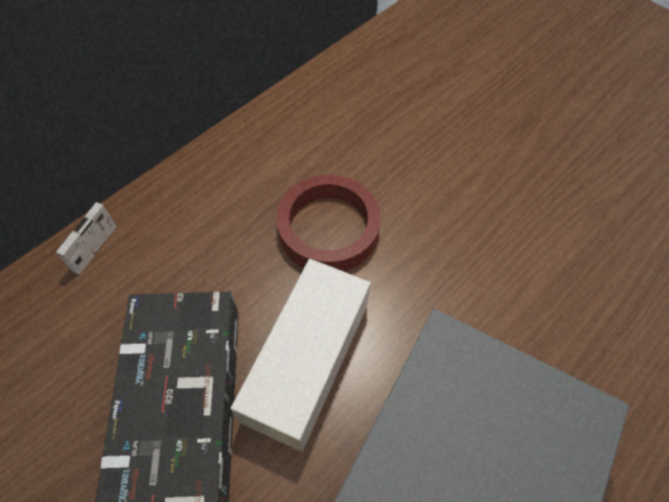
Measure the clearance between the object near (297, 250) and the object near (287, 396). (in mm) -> 13 millimetres
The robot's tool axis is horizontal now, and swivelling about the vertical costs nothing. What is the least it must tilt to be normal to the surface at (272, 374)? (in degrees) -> 90 deg
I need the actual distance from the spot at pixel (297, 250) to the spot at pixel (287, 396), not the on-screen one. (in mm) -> 145 millimetres
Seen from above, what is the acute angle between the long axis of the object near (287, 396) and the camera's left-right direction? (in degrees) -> 66 deg
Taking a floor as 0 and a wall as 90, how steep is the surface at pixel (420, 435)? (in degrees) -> 0 deg
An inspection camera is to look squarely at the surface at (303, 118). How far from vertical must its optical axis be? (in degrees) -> 0 deg
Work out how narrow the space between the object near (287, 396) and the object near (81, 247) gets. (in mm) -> 204 millimetres
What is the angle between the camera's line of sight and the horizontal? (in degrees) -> 60 deg
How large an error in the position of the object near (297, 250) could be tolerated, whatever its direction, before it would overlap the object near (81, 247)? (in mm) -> 161 millimetres
